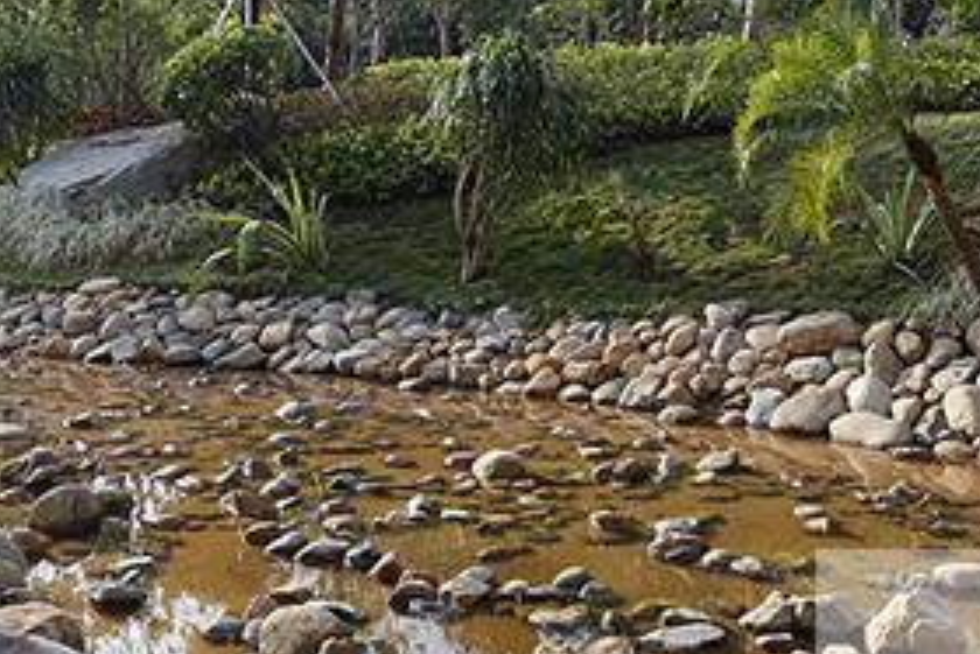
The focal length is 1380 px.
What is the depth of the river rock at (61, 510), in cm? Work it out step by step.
Edges: (25, 518), (107, 507)
Actual span ≈ 33.3 cm
Span in the image = √((107 - 25)² + (518 - 507)²) = 83 px
Depth = focal length × actual span / span in the image = 1380 × 33.3 / 83 = 553.7 cm
